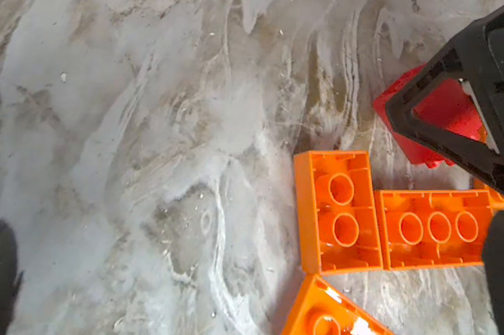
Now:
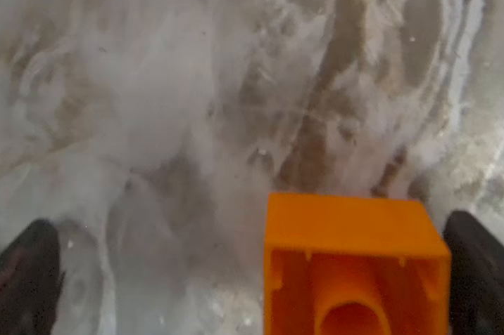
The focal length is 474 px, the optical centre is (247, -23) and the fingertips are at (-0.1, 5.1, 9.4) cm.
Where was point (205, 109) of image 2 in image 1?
[261, 124]
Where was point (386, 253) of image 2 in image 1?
[349, 153]
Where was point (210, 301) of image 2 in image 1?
[268, 218]
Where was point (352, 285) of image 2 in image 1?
[338, 169]
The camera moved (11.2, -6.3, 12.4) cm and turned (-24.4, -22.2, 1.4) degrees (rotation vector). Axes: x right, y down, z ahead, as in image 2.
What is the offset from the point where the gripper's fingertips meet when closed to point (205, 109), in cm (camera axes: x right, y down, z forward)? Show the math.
In image 1: (261, 124)
Lens distortion: small
With the camera's turn undone = (261, 124) rotated by (24.4, 22.2, -1.4) degrees = (457, -84)
Shift in x = 457 - 205 = 252 px
Pixels from centre = 457 - 247 = 210 px
Depth = (focal length * move right - pixels from centre * move ahead) / shift = (474 * 11.2 - 210 * 12.4) / 252 = (5308.8 - 2604) / 252 = 2704.8 / 252 = 10.7 cm
Right of the camera ~ -1.0 cm
Down from the camera ~ 2.8 cm
Offset = (right, down, depth) - fingertips = (-1.0, 2.8, 10.7) - (-0.1, 5.1, 9.4) = (-0.9, -2.3, 1.3) cm
Between the fingers? no
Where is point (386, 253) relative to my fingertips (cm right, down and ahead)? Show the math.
In image 1: (349, 153)
Lens distortion: small
With the camera's turn undone = (349, 153) rotated by (24.4, 22.2, -1.4) degrees = (560, -53)
Shift in y = -53 - 253 = -306 px
Pixels from centre = -53 - (-23) = -30 px
Depth = (focal length * move down - pixels from centre * move ahead) / shift = (474 * (-6.3) - (-30) * 12.4) / (-306) = (-2986.2 - (-372)) / (-306) = -2614.2 / (-306) = 8.5 cm
Right of the camera ~ 2.5 cm
Down from the camera ~ 4.7 cm
Offset = (right, down, depth) - fingertips = (2.5, 4.7, 8.5) - (-0.1, 5.1, 9.4) = (2.6, -0.4, -0.9) cm
Between the fingers? maybe
